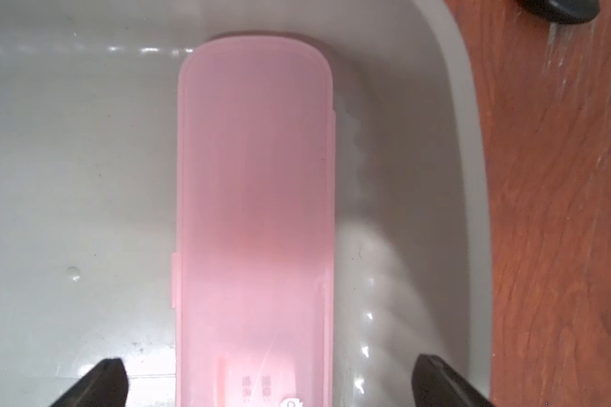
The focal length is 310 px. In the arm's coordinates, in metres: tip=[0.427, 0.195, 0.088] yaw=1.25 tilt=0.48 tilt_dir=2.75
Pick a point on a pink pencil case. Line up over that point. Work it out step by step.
Pink pencil case: pixel (256, 128)
Spot straight below the gripper: (273, 336)
Gap right in the image ≈ -0.007 m
Gap up in the image ≈ 0.078 m
Image right, in the arm's axes = (cos(yaw), sin(yaw)) = (cos(1.25), sin(1.25)) = (0.315, 0.949)
Image up, in the arm's axes = (-sin(yaw), cos(yaw)) = (-0.949, 0.315)
Move = gap right × image right + gap up × image up = -0.007 × (0.315, 0.949) + 0.078 × (-0.949, 0.315) = (-0.076, 0.018) m
Goal = tip + move = (0.427, 0.195) + (-0.076, 0.018) = (0.351, 0.213) m
Length of the move = √((-0.076)² + 0.018²) = 0.078 m
Lined up before moving (within 0.02 m)? 0.078 ≥ 0.02, so no
